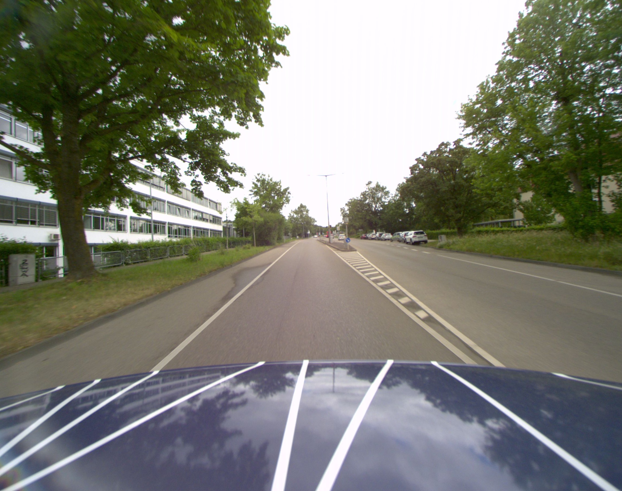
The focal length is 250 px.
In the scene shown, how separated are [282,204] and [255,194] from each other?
5803 mm

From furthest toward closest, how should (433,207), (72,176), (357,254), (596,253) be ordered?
(433,207) → (357,254) → (596,253) → (72,176)

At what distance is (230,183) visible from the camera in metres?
12.0

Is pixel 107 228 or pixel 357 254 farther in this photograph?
pixel 107 228

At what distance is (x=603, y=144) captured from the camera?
12.4 m

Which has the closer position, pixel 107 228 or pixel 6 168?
pixel 6 168

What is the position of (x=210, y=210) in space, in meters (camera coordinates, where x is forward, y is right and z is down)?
(59.68, -24.59, -8.64)

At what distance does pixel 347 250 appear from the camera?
71.4ft

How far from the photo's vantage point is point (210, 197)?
60189 mm

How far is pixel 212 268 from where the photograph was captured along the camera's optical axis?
11.5m

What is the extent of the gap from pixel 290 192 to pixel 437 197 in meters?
26.2

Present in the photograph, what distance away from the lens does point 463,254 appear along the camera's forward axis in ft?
57.4

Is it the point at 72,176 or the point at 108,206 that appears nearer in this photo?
the point at 72,176

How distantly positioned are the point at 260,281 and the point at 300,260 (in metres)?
6.90

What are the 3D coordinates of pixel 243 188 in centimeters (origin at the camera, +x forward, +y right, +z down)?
(1258, -351, -293)

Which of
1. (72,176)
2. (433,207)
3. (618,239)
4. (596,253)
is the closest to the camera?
(72,176)

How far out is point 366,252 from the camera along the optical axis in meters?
20.7

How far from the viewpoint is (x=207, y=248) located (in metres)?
27.7

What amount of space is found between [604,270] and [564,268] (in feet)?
3.93

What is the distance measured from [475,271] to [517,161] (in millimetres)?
9528

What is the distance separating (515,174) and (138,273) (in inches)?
788

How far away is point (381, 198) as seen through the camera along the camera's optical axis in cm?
6901

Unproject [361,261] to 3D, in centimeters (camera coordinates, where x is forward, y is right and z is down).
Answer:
(1501, 299, 92)
